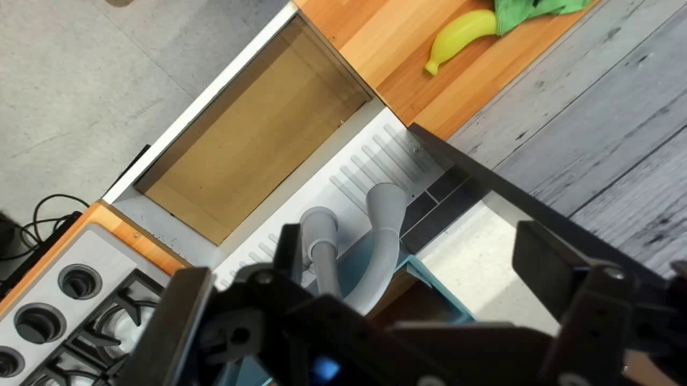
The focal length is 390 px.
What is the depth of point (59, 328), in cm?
49.5
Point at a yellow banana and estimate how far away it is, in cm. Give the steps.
Position in the image: (459, 37)
Edges: (447, 24), (464, 48)
Apparent size = √((464 - 447)² + (48 - 24)²) = 29 px
Physical size ≈ 3.1 cm
Distance = focal length · physical size / apparent size = 390 · 3.1 / 29 = 41.7 cm
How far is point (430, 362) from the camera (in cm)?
7.5
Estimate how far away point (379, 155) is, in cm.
49.2
